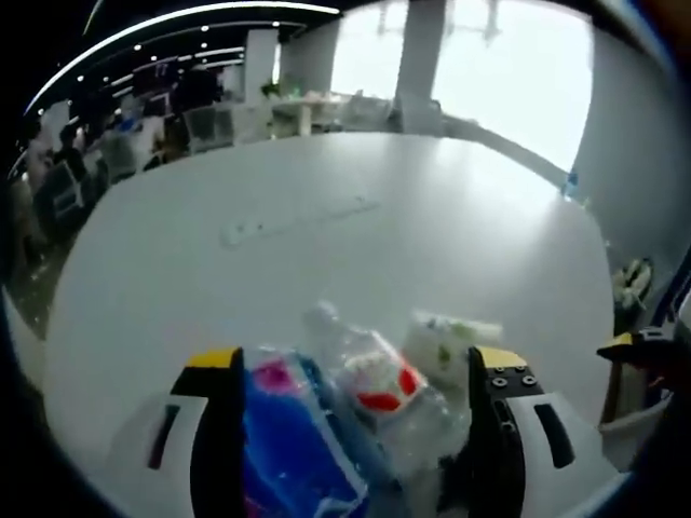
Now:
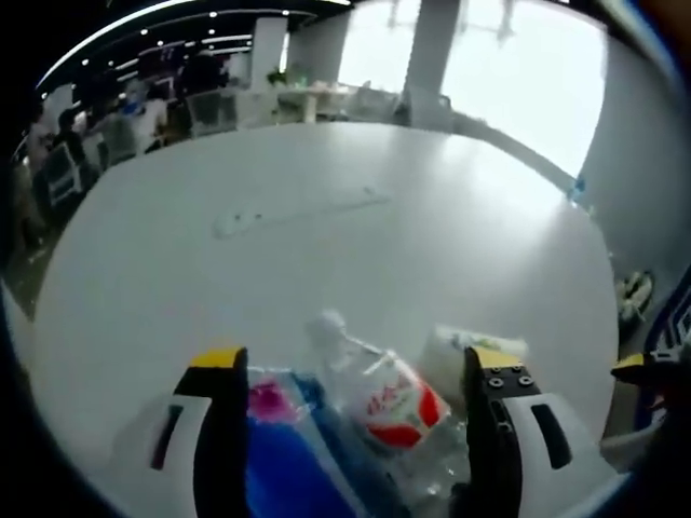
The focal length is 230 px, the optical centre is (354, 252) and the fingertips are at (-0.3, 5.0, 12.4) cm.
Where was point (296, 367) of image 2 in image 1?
[299, 348]
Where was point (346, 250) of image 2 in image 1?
[340, 253]
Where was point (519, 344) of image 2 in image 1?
[495, 327]
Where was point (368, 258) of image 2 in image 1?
[361, 259]
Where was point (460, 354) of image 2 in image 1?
[436, 335]
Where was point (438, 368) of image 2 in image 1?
[419, 348]
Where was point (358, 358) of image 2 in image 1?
[348, 339]
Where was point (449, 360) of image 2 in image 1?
[427, 341]
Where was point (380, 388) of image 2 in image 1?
[365, 363]
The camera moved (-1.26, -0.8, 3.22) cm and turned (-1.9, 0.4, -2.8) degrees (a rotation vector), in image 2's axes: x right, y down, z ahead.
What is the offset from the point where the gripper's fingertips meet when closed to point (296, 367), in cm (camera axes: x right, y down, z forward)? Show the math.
Same point in image 1: (299, 348)
Lens distortion: too large to triangulate
Depth ≈ 16.6 cm
Right of the camera ≈ -4.8 cm
Down from the camera ≈ 9.3 cm
From the fingertips = (right, down, depth) - fingertips = (-4.8, 9.3, 16.6) - (-0.3, 5.0, 12.4) = (-4.5, 4.3, 4.2) cm
Would the fingertips close on that exact spot? no
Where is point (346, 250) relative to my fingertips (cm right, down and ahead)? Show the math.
Same point in image 1: (340, 253)
Lens distortion: small
Without the rotation = (340, 253) rotated by (1.9, -0.4, 2.8) degrees = (339, 245)
Parallax in x = 339 - 346 = -7 px, too small to triangulate
Depth ≈ 27.9 cm
Right of the camera = (x - centre x) × depth / focal length = (346 - 354) × 27.9 / 230 = -1.0 cm
Down from the camera = (y - centre y) × depth / focal length = (250 - 252) × 27.9 / 230 = -0.2 cm
From the fingertips = (right, down, depth) - fingertips = (-1.0, -0.2, 27.9) - (-0.3, 5.0, 12.4) = (-0.7, -5.2, 15.5) cm
Would the fingertips close on that exact spot? no
